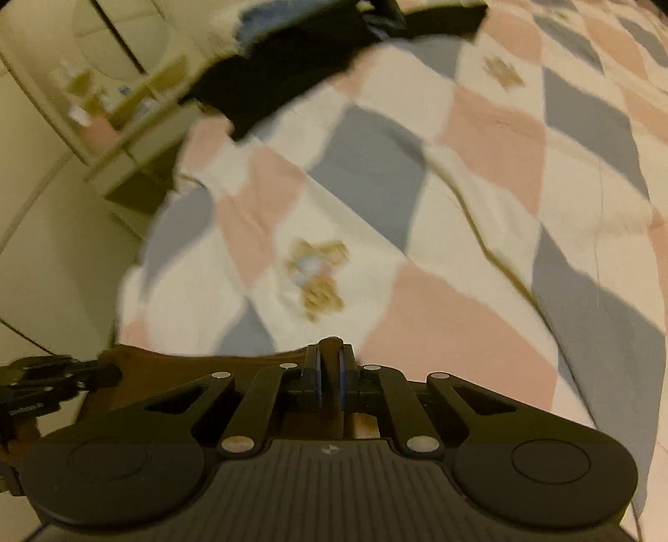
<question>the depth at the spot at pixel (x=514, y=230)?
A. 69.6 cm
B. 46.9 cm
C. 31.6 cm
D. 21.3 cm</question>
<answer>D</answer>
<question>The spot at pixel (x=419, y=159) nearer to the lens than the spot at pixel (x=108, y=180)?
A. No
B. Yes</question>
<answer>B</answer>
<question>How far into the scene is the spot at pixel (x=500, y=146), counting from the camera?
A. 56.0 cm
B. 26.4 cm
C. 38.4 cm
D. 81.5 cm</question>
<answer>B</answer>
<question>Given the spot at pixel (x=173, y=59) and the spot at pixel (x=348, y=473), return the one closer to the camera.
A. the spot at pixel (x=348, y=473)
B. the spot at pixel (x=173, y=59)</question>
<answer>A</answer>
<question>The spot at pixel (x=270, y=52) is how far from the spot at pixel (x=419, y=159)?
A. 33.4 cm
B. 17.1 cm</question>
<answer>A</answer>
<question>How far is the spot at pixel (x=270, y=52) from me, looking through this camera?
A. 39.2 cm
B. 19.1 cm</question>
<answer>A</answer>
